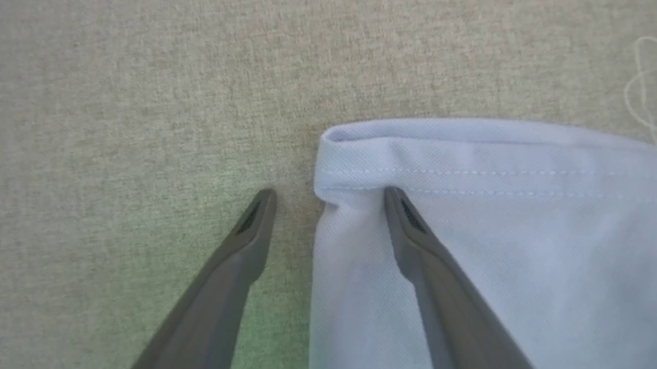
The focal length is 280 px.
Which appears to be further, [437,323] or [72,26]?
[72,26]

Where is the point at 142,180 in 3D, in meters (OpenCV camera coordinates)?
(-0.066, -0.002, 0.095)

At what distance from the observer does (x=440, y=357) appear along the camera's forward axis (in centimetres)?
6.3

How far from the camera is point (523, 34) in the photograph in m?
0.104

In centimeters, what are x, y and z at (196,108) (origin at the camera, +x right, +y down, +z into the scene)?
(-4.7, -2.7, 9.5)

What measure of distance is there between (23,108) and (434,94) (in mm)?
151

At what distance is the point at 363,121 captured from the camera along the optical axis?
0.347 feet

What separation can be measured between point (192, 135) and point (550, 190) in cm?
14.4

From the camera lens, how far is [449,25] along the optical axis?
10.2cm

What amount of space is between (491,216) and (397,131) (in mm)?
53

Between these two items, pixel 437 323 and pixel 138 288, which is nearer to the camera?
pixel 437 323

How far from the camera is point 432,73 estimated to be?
103mm

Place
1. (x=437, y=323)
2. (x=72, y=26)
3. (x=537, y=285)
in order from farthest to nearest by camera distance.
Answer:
1. (x=537, y=285)
2. (x=72, y=26)
3. (x=437, y=323)

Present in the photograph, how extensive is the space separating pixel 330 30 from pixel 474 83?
2.30 inches

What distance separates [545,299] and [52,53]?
0.696ft

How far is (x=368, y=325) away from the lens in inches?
4.10

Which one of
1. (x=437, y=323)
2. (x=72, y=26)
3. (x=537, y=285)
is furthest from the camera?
(x=537, y=285)

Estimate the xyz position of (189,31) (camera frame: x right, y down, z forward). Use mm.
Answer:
(-50, -55, 94)

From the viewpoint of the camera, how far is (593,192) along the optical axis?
112 mm

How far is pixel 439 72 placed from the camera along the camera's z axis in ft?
0.339

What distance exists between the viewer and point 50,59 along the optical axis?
0.291 ft

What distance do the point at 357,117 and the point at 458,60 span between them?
45 millimetres
